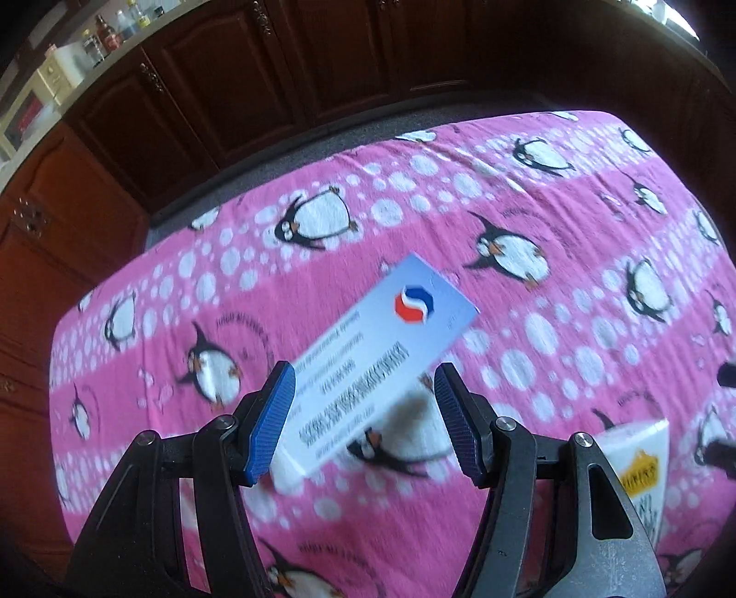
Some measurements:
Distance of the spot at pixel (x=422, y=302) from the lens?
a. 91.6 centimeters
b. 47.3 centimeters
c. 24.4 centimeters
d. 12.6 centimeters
d
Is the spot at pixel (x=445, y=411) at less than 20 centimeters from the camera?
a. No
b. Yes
b
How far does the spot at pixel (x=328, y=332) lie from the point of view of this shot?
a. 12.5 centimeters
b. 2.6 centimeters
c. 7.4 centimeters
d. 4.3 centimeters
a
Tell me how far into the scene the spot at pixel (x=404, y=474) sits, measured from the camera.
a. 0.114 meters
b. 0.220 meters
a
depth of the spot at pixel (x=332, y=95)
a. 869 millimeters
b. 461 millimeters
a
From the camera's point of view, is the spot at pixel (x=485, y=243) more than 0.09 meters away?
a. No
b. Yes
b
